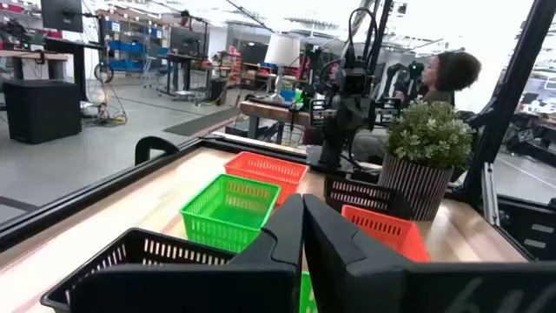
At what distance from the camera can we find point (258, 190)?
1.608ft

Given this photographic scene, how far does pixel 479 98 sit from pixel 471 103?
0.113 meters

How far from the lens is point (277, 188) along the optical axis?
48.4 centimetres

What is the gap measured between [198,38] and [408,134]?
5.053 m

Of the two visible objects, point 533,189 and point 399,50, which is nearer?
point 533,189

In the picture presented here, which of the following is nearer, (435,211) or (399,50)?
(435,211)

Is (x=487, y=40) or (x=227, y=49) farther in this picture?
(x=227, y=49)

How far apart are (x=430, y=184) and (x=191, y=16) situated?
16.790 ft

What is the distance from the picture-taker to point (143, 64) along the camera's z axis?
513.2 centimetres

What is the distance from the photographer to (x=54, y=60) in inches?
123.59

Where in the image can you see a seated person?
[443,74]

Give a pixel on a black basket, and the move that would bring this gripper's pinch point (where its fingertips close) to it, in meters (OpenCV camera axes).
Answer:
(142, 256), offset (-0.162, 0.089, 0.201)

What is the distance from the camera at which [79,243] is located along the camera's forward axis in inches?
13.79

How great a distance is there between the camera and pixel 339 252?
6.4 centimetres

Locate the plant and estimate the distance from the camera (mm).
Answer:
[426,149], 524 mm

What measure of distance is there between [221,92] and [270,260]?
531.3 cm

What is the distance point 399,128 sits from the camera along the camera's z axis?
21.88 inches

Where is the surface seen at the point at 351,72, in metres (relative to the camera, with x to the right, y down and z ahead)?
(0.144, -0.174, 0.565)

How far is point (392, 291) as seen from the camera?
0.042m

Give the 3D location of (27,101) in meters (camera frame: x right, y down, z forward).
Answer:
(-2.308, -0.527, 2.542)
